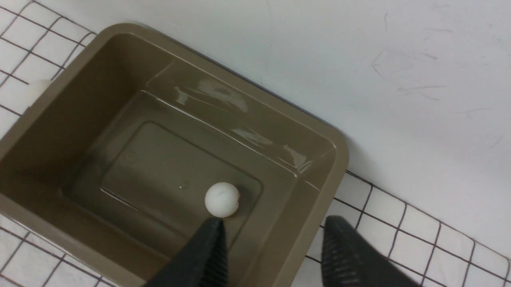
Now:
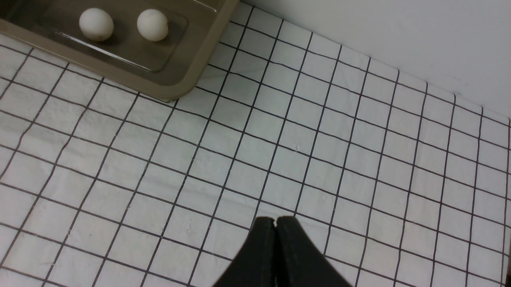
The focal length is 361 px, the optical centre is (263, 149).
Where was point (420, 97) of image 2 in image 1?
out of view
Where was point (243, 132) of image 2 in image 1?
out of view
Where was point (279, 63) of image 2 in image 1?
hidden
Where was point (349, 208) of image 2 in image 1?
out of view
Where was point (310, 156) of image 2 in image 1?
out of view
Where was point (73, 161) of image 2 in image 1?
out of view
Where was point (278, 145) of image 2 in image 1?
out of view
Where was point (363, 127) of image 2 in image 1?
out of view
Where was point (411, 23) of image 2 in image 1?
out of view
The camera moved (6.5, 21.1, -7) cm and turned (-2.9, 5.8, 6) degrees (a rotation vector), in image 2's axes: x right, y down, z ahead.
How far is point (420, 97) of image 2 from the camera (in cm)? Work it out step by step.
Match in image 1: out of view, so can't triangulate
Estimated depth ≈ 55.6 cm
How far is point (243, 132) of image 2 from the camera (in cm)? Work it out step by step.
Match in image 1: out of view, so can't triangulate
Estimated depth ≈ 48.5 cm
